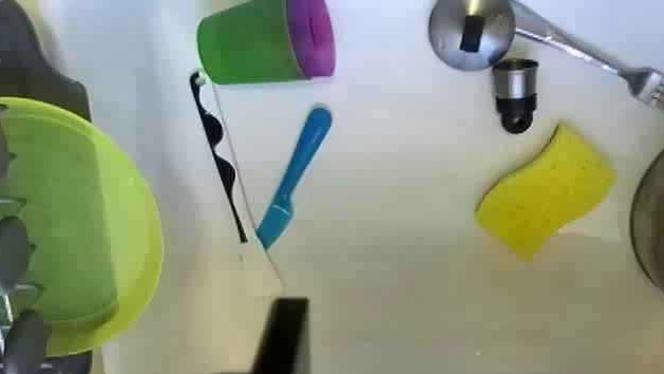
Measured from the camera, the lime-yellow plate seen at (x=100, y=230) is 54.9 centimeters away.
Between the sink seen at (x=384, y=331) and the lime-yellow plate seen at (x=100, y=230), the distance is 32.9 centimeters.
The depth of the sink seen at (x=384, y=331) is 77.1 centimeters.
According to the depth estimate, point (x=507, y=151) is 71.3 centimeters from the camera.
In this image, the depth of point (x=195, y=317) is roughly 77.8 centimeters.
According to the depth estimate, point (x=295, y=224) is 74.9 centimeters from the camera.
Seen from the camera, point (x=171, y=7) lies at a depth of 69.5 centimeters.
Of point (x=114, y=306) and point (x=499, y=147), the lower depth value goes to point (x=114, y=306).
